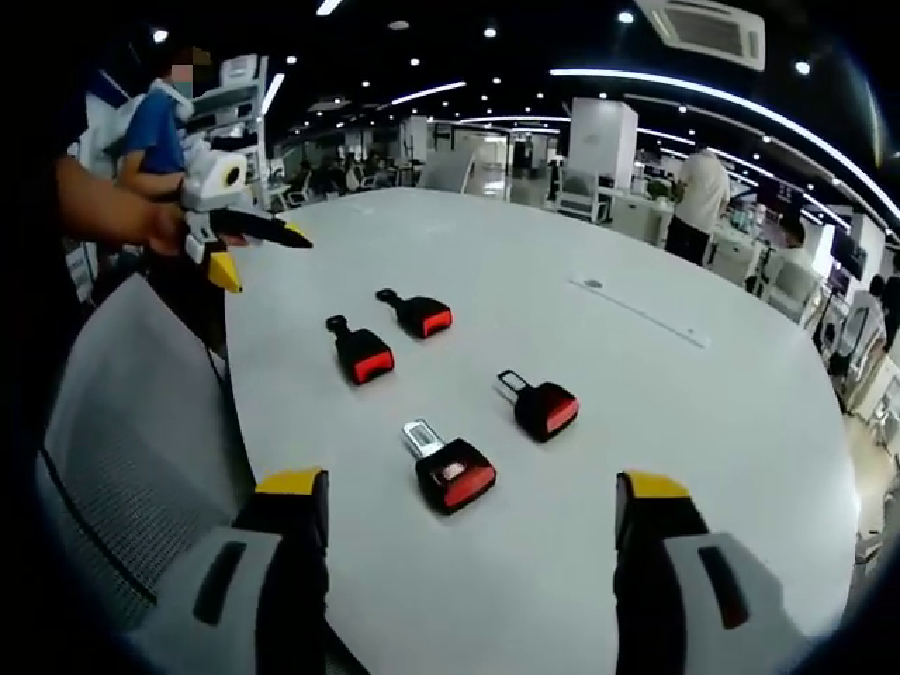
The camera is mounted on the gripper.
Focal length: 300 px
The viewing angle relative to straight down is 55°.
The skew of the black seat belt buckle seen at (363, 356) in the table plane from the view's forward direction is 41°.
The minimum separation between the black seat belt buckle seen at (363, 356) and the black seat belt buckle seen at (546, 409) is 112 millimeters.
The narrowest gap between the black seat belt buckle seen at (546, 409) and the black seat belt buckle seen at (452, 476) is 58 millimeters.
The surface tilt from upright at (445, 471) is 86°.
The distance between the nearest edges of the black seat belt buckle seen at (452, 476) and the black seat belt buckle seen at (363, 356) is 73 millimeters.
